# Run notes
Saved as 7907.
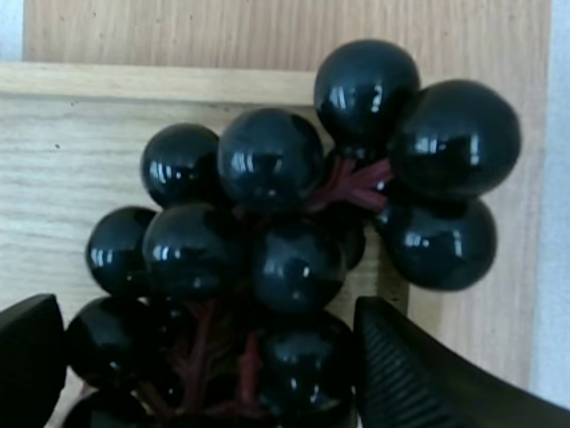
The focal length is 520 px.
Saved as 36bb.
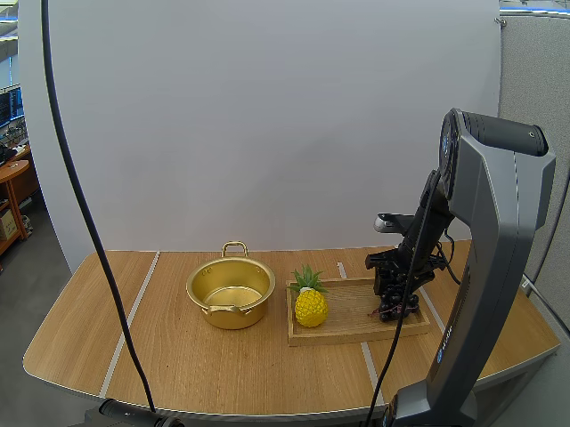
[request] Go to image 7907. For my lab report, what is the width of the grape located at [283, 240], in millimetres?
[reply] 18 mm
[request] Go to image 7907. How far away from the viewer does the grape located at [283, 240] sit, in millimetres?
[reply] 95 mm
